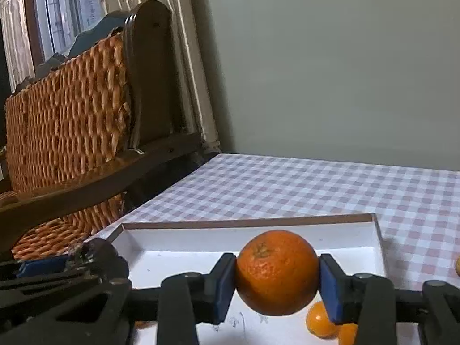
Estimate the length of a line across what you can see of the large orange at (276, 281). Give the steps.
Actual size ≈ 3.5 cm
Edge pixels: (276, 316), (278, 230)
Size in the image = √((278 - 276)² + (316 - 230)²) = 86 px
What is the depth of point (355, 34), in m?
0.55
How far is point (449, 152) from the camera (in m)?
0.54
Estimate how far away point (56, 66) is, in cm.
100.7
